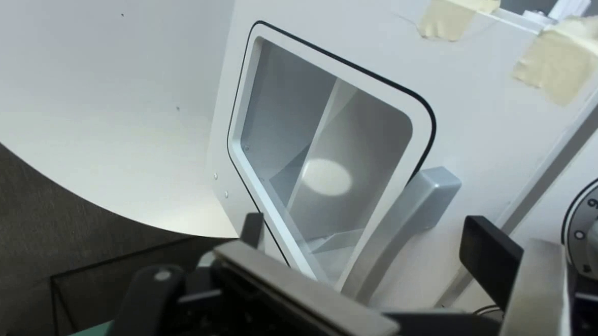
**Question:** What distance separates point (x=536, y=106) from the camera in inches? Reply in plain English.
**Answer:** Somewhere near 6.0 inches.

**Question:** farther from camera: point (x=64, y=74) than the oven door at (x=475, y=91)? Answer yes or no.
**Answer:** yes

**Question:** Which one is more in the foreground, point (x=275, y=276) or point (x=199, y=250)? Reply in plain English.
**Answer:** Closer: point (x=275, y=276)

